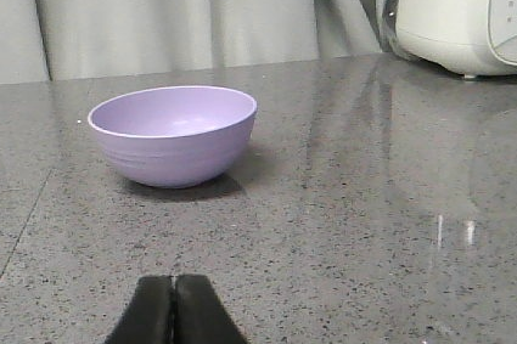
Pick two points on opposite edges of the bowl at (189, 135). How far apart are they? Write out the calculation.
Real size ~ 11.2 cm
Edge pixels: (97, 140), (249, 133)
Size in the image = sqrt((249 - 97)**2 + (140 - 133)**2) = 152 px
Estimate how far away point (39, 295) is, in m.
0.353
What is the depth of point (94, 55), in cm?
86.0
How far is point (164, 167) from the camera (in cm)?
43.6
